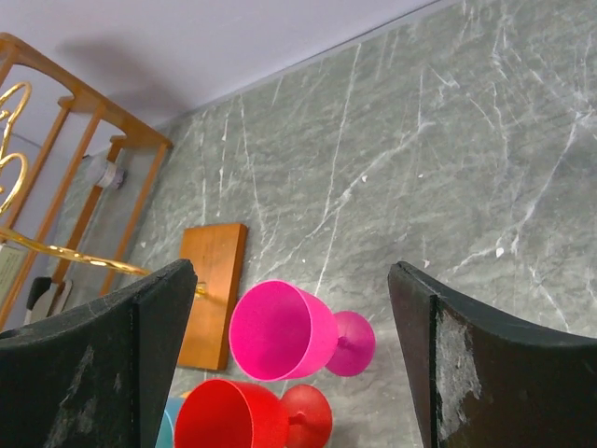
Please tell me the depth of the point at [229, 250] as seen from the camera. 0.555 m.
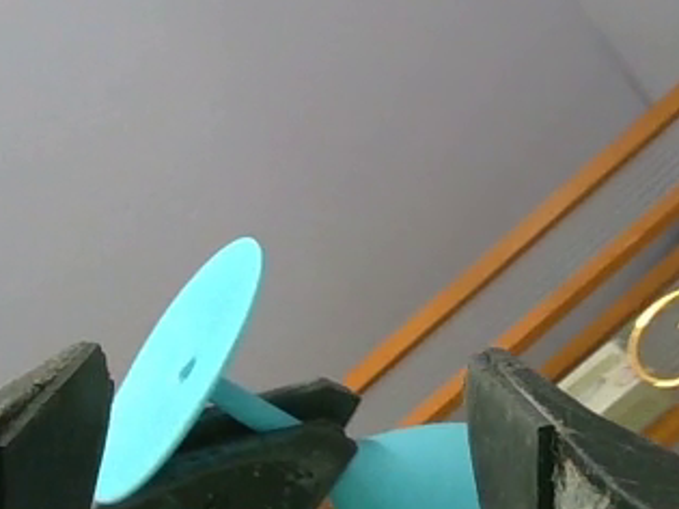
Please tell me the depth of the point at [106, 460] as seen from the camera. 0.222 m.
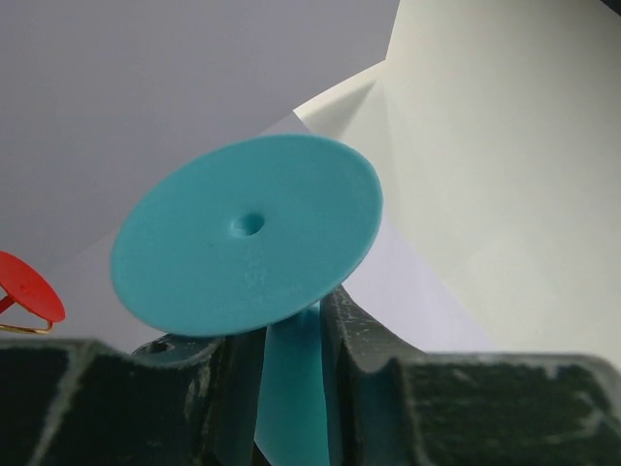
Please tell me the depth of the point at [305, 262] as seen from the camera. 0.097 m.
